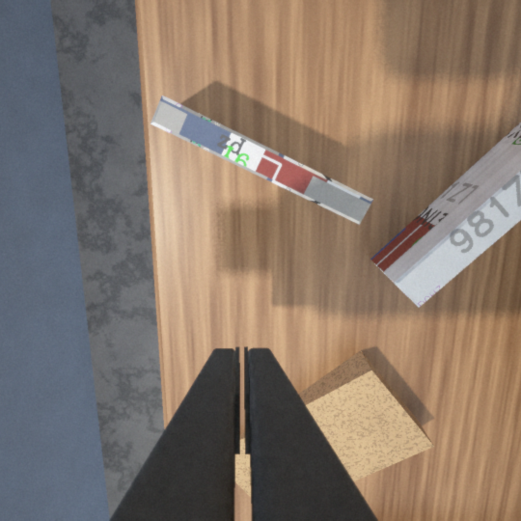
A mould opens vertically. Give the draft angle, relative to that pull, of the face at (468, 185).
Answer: 0 deg
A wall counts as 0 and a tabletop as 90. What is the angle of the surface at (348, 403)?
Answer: 79 deg
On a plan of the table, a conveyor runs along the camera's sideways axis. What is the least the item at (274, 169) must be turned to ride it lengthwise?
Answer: 26 deg
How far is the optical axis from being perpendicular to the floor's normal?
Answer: 74 deg
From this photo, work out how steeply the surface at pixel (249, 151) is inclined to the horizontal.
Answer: 0 deg
